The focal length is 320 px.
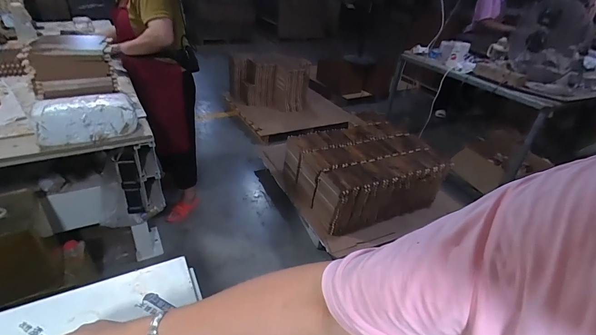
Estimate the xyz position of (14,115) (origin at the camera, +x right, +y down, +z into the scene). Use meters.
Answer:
(-0.917, -0.168, 1.031)

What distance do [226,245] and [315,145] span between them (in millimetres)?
935

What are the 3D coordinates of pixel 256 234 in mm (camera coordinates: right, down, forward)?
(-266, 426, 2041)

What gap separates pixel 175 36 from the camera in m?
1.444

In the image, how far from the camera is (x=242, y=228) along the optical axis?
207.6cm

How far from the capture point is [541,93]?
209.8 cm

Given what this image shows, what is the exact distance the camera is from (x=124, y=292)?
1.806 feet

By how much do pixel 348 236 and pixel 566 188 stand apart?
5.664ft

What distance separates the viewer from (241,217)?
216.1 centimetres

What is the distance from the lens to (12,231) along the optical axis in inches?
41.86

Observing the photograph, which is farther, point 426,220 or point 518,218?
point 426,220

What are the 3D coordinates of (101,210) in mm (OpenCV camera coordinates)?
(-894, 197, 1448)

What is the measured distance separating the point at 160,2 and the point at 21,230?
0.980 meters

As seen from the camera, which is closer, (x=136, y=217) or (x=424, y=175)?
(x=136, y=217)

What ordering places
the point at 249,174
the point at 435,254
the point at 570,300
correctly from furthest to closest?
the point at 249,174 → the point at 435,254 → the point at 570,300

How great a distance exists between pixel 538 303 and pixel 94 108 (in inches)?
40.53

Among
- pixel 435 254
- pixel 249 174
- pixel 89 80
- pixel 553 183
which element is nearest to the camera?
pixel 553 183

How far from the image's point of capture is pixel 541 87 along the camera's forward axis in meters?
2.121

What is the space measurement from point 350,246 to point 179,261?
1324 millimetres

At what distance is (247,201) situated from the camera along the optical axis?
91.71 inches

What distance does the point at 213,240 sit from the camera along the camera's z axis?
1952 mm

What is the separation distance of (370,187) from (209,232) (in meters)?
1.026
